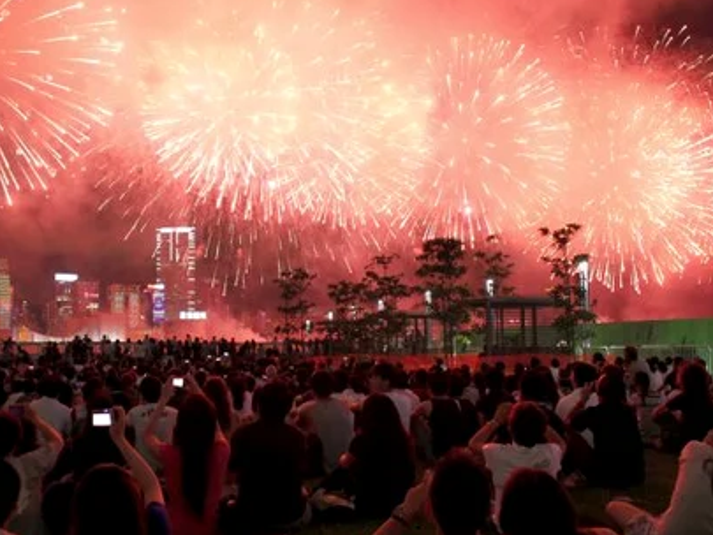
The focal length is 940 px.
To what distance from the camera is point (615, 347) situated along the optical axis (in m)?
37.4

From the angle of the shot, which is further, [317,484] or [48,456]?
[317,484]

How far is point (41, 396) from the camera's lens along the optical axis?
41.2 ft

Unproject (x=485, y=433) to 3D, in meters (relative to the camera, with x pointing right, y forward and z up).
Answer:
(1.06, 7.82, -1.38)

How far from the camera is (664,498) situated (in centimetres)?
1182

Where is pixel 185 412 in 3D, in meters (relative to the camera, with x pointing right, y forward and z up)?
(-1.38, 7.49, -1.18)

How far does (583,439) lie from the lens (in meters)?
12.3

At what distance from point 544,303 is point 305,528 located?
38609mm

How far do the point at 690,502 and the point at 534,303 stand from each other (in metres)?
40.0

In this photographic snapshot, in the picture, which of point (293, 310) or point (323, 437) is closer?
point (323, 437)

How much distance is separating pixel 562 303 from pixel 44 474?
3813cm

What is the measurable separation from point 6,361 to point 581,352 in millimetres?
23211

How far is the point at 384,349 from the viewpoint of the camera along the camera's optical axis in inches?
2354

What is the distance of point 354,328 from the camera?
210 feet

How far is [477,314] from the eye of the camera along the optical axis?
172ft

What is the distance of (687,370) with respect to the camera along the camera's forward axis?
11.9 metres

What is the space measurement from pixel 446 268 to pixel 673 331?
1353 cm

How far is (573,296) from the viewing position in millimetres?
44369

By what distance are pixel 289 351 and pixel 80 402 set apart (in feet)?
150

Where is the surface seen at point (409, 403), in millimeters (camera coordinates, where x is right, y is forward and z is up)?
(720, 12885, -1874)

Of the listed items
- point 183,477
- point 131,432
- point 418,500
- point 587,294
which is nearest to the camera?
point 418,500

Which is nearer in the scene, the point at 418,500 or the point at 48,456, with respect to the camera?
the point at 418,500

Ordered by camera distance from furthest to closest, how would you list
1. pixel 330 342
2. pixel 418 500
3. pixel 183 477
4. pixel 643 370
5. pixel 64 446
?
pixel 330 342 > pixel 643 370 > pixel 64 446 > pixel 183 477 > pixel 418 500
